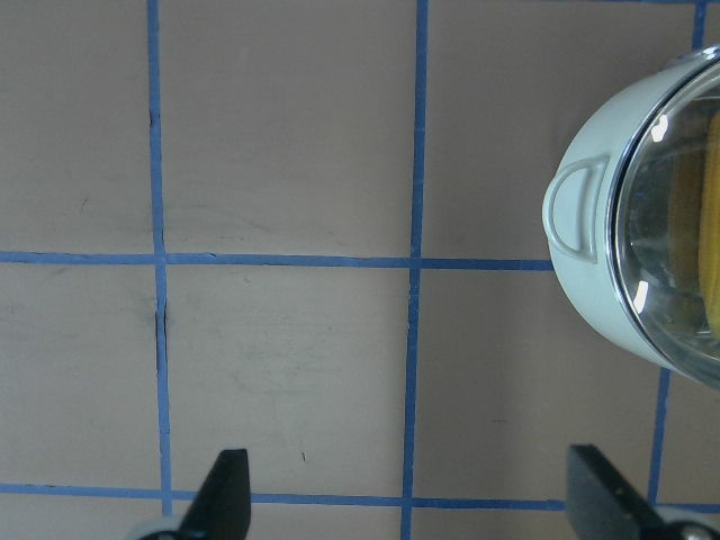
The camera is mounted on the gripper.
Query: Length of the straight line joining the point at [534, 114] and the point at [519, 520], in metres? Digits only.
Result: 0.388
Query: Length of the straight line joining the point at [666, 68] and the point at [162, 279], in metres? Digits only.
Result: 0.490
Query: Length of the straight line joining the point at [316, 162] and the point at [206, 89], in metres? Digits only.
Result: 0.117
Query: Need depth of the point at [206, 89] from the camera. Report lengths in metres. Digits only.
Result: 0.465
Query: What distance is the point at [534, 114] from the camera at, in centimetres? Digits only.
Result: 46.1
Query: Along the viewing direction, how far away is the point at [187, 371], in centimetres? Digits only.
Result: 49.9
